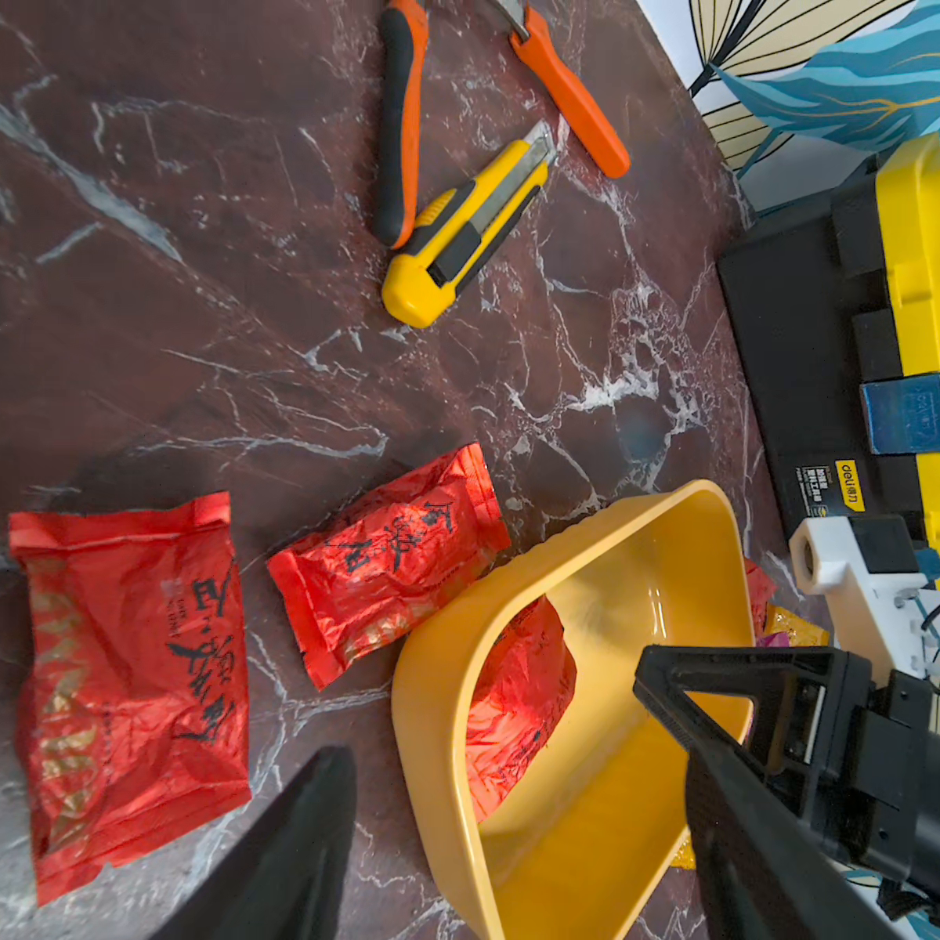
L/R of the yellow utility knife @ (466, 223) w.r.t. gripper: left
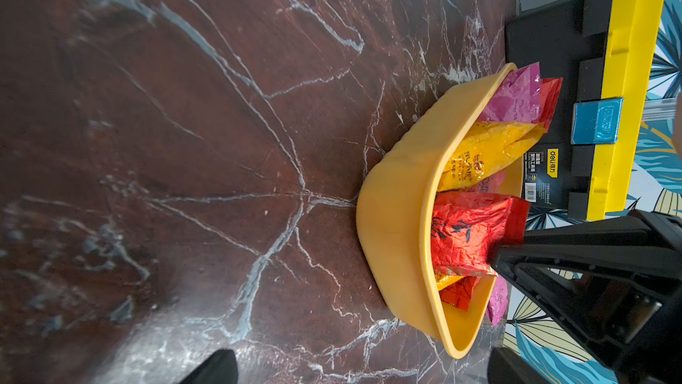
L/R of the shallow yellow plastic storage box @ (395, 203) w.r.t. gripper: right
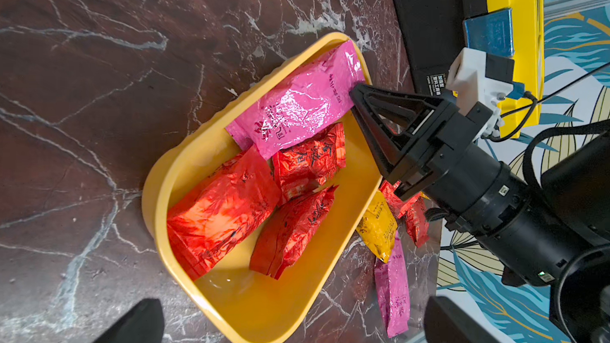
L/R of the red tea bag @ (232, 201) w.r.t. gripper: left
